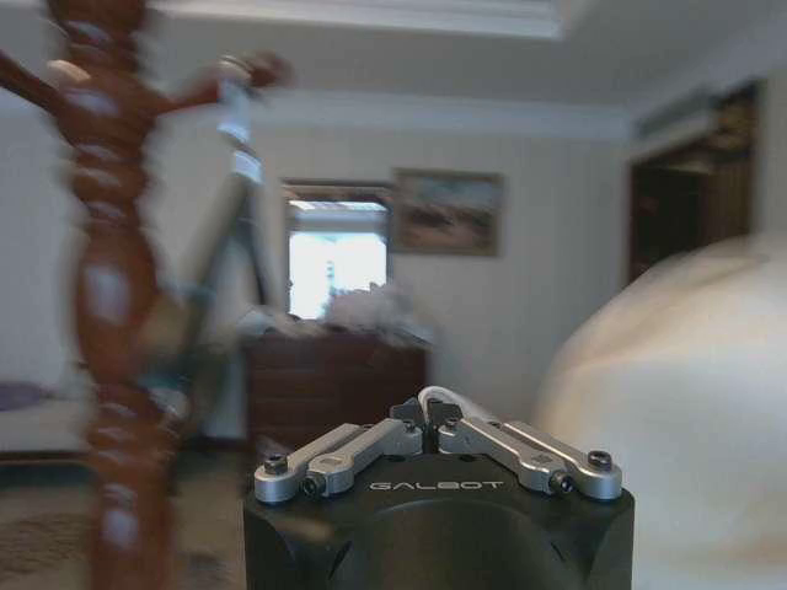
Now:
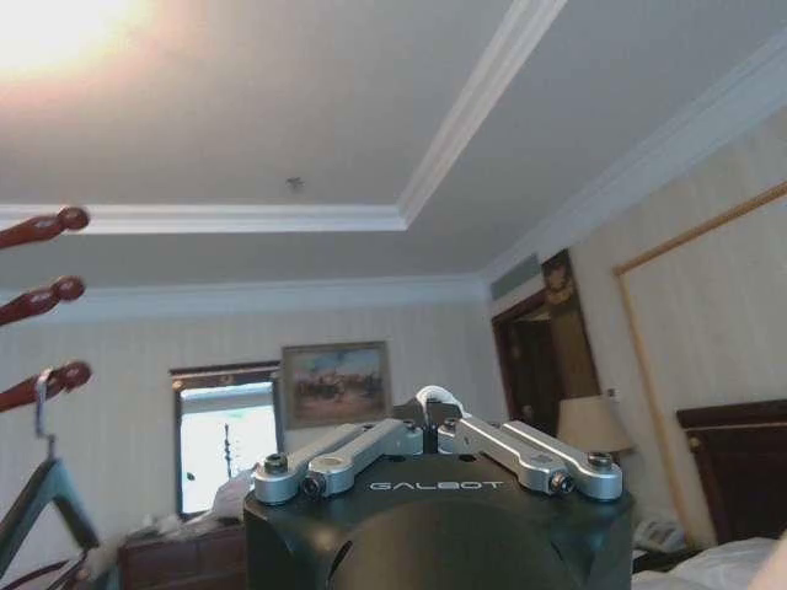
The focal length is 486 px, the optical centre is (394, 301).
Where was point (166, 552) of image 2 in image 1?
[283, 346]
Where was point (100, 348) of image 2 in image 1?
[218, 150]
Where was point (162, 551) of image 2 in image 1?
[280, 344]
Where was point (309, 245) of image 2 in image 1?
[439, 49]
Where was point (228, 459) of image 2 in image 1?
[330, 276]
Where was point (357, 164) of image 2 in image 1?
out of view
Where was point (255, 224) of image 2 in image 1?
[383, 16]
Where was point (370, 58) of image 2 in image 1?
out of view
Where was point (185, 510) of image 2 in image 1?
[296, 314]
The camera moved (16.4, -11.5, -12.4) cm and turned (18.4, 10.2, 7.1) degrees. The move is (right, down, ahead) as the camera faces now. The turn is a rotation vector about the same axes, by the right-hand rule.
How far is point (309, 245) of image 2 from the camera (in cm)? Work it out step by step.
Match in image 1: (439, 49)
Lens distortion: small
Corrected for the turn = (439, 49) rotated by (-18.4, -10.2, -7.1) degrees = (332, 225)
Parallax in x = 332 - 309 = 23 px
Pixels from centre = 332 - 394 = -62 px
Depth = (focal length * move right - pixels from centre * move ahead) / parallax = (486 * 16.4 - (-62) * (-12.4)) / 23 = (7970.4 - 768.8) / 23 = 7201.6 / 23 = 313.1 cm
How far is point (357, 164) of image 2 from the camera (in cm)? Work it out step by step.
Match in image 1: out of view, so can't triangulate
Depth: about 250.0 cm
